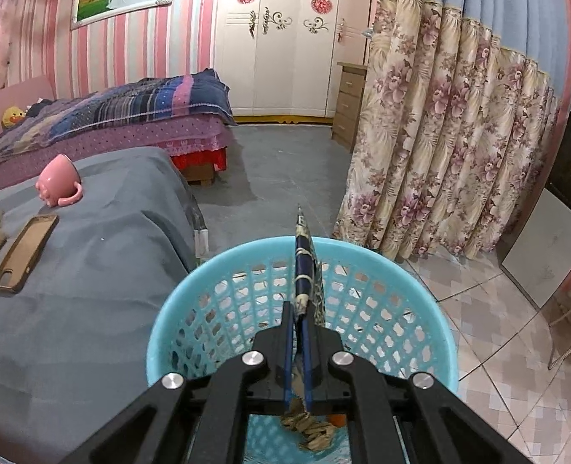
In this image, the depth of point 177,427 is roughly 5 cm.
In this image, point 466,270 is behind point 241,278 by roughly 71 cm.
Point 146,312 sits 20 cm from the camera.
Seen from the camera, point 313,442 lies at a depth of 26 cm.
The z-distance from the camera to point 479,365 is 61 cm.
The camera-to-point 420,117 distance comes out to 61 cm.
